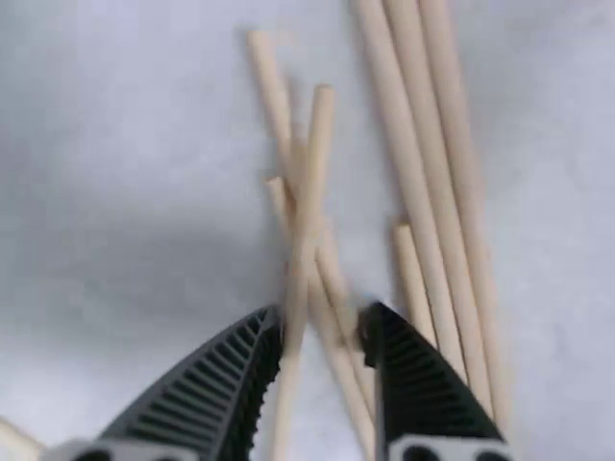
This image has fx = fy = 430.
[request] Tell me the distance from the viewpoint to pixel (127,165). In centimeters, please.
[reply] Roughly 13.4 centimeters.
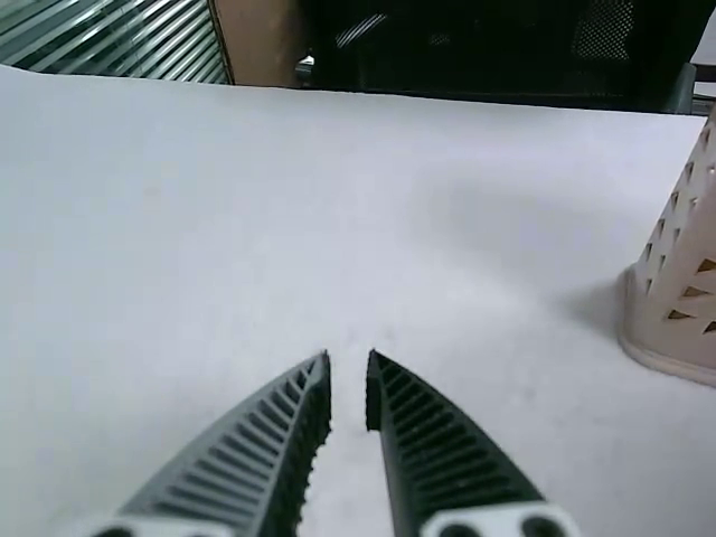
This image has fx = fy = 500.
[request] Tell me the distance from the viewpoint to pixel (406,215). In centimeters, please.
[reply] Roughly 35.5 centimeters.
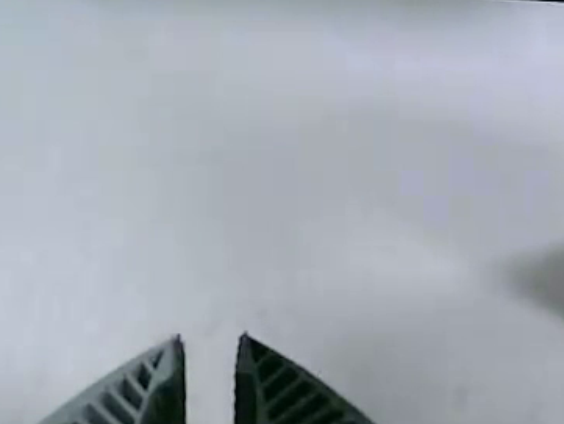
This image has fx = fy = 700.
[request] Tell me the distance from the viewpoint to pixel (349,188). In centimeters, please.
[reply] Roughly 34.0 centimeters.
